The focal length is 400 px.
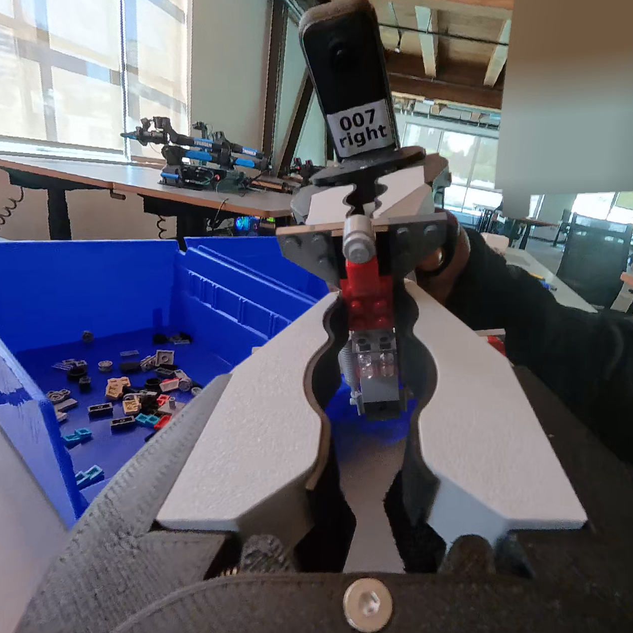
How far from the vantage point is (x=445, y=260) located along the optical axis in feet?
0.794

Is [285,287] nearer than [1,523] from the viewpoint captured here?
No

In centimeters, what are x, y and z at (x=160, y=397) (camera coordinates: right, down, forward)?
(-13.0, 7.0, 36.3)

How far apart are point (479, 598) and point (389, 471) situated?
28.0cm

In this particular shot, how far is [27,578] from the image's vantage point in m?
0.215

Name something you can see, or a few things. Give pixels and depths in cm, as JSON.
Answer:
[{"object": "bin", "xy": [41, 299], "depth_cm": 42.0}, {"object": "model", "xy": [367, 320], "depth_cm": 12.8}]

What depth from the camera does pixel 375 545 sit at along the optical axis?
0.805 ft

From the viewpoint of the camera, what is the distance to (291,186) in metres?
3.981

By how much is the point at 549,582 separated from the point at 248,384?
0.218ft

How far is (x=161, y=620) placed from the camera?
51 millimetres

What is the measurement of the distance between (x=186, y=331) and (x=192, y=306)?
0.111ft

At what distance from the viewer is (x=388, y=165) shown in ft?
0.762

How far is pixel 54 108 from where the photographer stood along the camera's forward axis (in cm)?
301.8

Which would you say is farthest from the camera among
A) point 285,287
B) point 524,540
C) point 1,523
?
point 285,287

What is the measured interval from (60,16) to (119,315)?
342.9cm

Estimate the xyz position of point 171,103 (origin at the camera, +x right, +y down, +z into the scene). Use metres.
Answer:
(-1.296, -1.953, 4.022)

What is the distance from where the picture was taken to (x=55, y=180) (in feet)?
7.177
